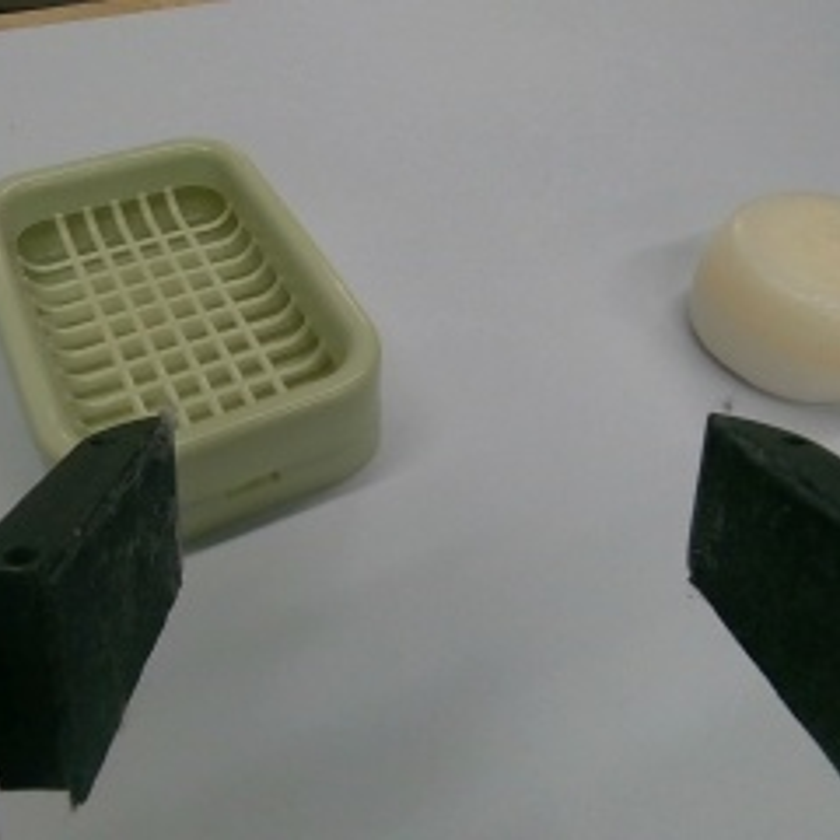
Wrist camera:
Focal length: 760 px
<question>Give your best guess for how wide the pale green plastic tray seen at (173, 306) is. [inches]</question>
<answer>3.3 inches</answer>
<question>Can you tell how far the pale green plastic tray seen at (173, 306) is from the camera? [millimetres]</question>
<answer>214 millimetres</answer>
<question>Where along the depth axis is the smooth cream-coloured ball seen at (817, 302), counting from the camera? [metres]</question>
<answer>0.203 metres</answer>
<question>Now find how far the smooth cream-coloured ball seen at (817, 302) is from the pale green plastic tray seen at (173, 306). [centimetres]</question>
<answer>17.6 centimetres</answer>
